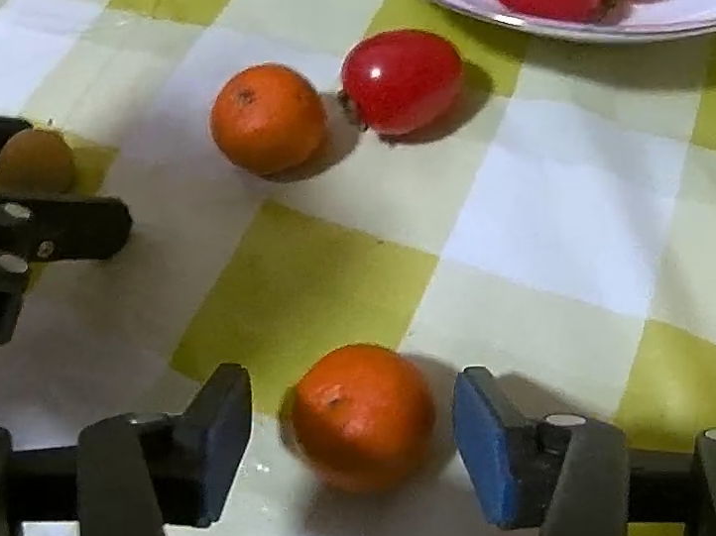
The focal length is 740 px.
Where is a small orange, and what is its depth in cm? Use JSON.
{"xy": [363, 416], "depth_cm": 14.0}
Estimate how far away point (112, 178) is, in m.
0.236
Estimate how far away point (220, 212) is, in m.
0.221
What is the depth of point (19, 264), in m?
0.157
